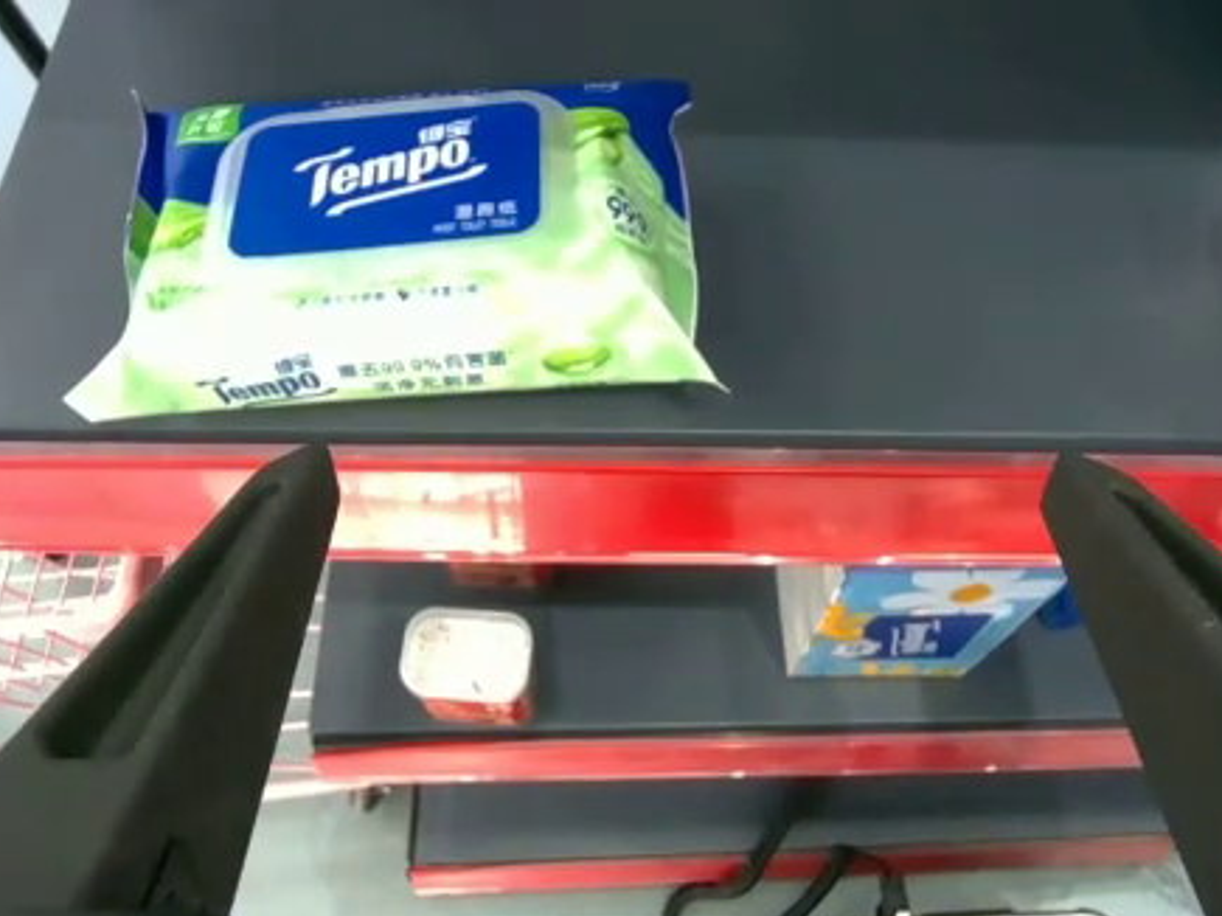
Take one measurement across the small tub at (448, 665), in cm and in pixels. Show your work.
Actual span: about 9.6 cm
Endpoints: (400, 665), (532, 665)
Apparent span = 532 - 400 = 132 px
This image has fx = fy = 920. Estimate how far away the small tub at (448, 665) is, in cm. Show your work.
Distance = focal length * actual span / apparent span = 920 * 9.6 / 132 = 66.9 cm
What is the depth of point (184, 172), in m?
0.31
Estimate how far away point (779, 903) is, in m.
1.20
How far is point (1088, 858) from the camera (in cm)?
119.9
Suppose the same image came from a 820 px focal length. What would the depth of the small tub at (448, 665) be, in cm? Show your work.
Distance = focal length * actual span / apparent span = 820 * 9.6 / 132 = 59.6 cm
